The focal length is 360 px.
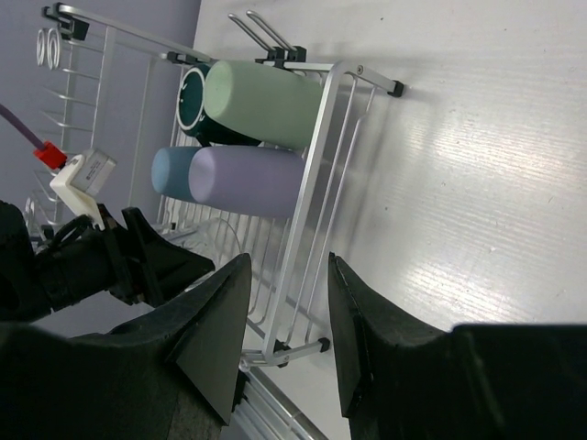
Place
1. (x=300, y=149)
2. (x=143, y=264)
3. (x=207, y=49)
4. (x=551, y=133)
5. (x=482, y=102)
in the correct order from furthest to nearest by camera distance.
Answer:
(x=207, y=49), (x=300, y=149), (x=143, y=264), (x=482, y=102), (x=551, y=133)

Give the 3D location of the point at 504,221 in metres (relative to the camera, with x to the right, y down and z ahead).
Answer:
(0.167, 0.003, 0.292)

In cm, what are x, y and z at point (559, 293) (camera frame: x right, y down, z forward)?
(19.2, 5.6, 26.5)

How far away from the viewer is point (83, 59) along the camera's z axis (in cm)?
45.1

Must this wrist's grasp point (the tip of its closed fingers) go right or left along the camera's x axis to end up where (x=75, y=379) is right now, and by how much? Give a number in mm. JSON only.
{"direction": "left", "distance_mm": 21}

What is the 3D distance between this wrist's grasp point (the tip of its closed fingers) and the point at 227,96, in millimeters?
211

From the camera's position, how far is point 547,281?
271 mm

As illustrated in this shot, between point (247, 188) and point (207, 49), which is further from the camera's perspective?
point (207, 49)

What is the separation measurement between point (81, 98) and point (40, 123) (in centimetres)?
12.0

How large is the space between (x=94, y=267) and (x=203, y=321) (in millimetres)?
305

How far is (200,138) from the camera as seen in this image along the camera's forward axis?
39.5cm

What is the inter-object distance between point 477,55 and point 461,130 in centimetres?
6.5

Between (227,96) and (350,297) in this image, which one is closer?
(350,297)

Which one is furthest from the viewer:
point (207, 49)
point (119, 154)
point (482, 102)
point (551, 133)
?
point (119, 154)

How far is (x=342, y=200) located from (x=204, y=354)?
0.345m

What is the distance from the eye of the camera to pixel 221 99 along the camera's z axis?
31.7cm

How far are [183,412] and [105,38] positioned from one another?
454mm

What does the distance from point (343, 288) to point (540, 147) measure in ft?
0.838

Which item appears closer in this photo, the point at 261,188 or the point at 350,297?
the point at 350,297

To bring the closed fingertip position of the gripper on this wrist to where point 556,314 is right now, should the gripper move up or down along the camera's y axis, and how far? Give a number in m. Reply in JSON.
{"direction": "down", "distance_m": 0.054}

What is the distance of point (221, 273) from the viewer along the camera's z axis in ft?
0.385

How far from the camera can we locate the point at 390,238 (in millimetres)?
369

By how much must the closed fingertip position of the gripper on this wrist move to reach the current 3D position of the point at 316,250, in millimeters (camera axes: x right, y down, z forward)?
(25, 22, 293)

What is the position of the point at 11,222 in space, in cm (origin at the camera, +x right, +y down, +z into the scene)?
(-21.5, 0.3, 26.5)

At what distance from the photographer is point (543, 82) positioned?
0.900 ft

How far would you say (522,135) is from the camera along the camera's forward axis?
0.284 m

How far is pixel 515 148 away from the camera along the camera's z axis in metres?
0.288
